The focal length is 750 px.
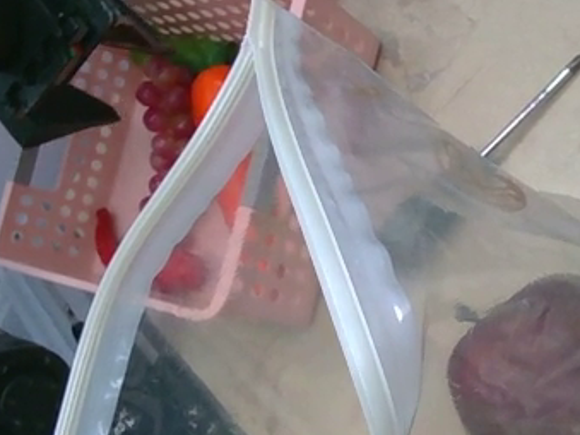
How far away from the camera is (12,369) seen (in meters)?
0.45

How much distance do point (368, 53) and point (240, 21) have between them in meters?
0.10

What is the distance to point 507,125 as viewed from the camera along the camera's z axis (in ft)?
1.32

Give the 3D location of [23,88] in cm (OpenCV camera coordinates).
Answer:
(-16.0, -7.8, 48.7)

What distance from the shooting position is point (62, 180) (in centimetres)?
64.1

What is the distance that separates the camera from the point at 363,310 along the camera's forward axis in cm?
12.8

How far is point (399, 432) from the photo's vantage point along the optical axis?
0.12 meters

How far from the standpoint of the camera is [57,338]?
66.7cm

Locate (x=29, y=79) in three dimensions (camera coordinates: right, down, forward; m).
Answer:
(-0.154, -0.082, 0.481)

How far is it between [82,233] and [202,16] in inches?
8.67

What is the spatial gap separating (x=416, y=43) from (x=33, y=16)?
22.5 centimetres

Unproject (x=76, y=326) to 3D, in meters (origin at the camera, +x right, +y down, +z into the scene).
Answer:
(-0.169, 0.089, 0.624)

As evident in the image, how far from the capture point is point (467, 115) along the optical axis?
0.42 m

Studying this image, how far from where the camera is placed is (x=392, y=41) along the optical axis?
48.4 centimetres

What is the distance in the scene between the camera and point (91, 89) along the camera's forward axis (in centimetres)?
65.2
